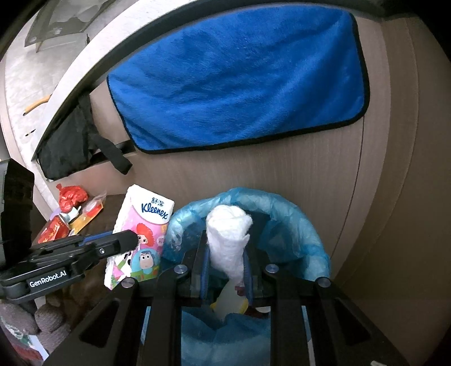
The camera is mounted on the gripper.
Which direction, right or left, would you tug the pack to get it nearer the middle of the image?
Right

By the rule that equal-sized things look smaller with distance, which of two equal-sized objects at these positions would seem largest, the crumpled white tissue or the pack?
The crumpled white tissue

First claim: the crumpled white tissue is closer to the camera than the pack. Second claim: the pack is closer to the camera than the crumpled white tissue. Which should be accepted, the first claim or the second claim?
The first claim

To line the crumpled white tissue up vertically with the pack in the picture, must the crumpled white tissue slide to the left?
Yes

